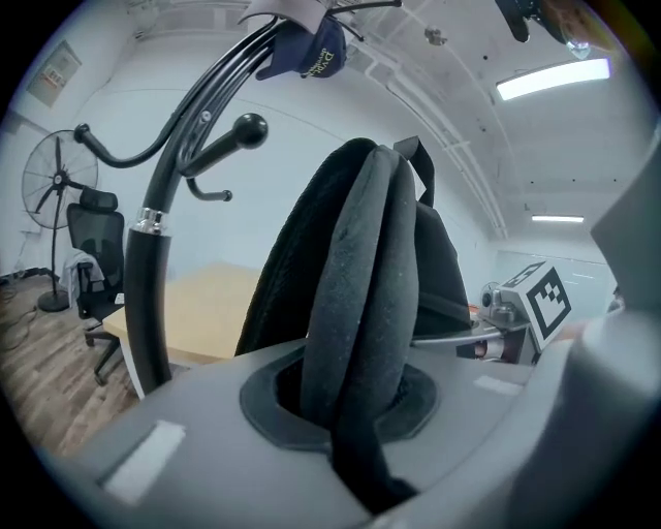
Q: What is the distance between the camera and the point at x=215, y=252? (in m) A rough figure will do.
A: Roughly 1.01 m from the viewpoint.
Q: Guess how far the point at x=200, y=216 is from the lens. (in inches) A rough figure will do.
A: About 37 in.
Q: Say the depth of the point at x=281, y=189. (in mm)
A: 1159 mm or so.
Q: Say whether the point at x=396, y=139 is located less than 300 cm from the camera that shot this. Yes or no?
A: Yes.
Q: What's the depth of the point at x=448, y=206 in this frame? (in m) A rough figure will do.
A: Estimated at 2.10 m.
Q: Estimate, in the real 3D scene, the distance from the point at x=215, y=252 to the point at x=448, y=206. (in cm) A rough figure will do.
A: It's about 307 cm.
